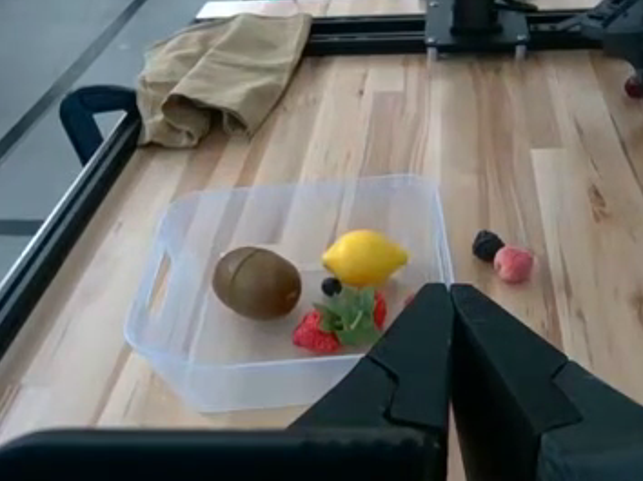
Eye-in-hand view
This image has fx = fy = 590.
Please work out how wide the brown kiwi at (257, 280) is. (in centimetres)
Close to 6.5cm.
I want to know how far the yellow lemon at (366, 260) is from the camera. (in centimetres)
42.8cm, roughly.
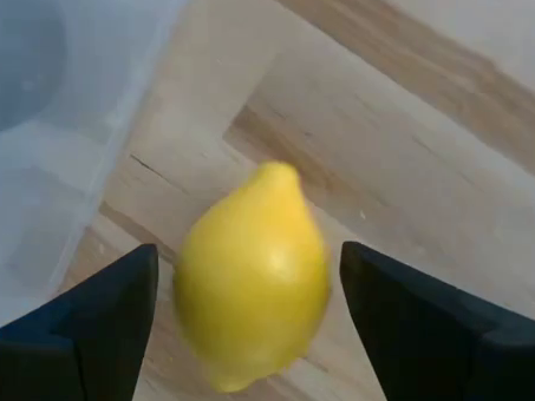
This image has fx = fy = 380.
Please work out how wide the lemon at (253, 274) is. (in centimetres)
Close to 4.4cm.
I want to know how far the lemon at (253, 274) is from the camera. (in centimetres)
9.4cm, roughly.
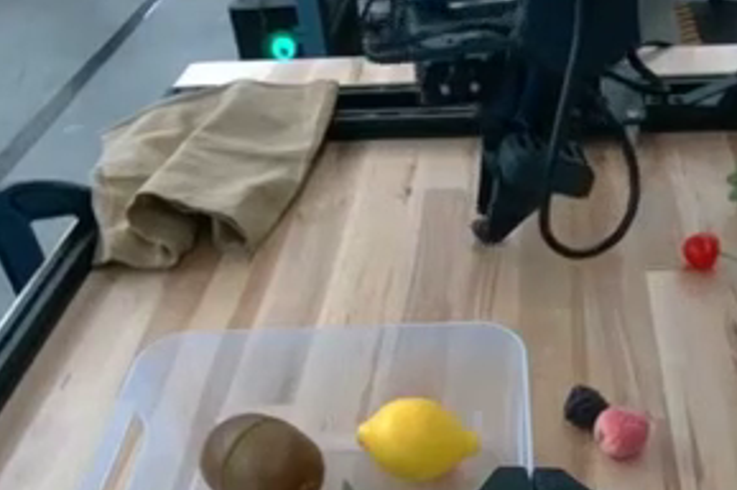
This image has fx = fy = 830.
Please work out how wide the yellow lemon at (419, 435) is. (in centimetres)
Close to 5.0cm.
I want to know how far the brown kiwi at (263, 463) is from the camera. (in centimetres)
40.5cm, roughly.
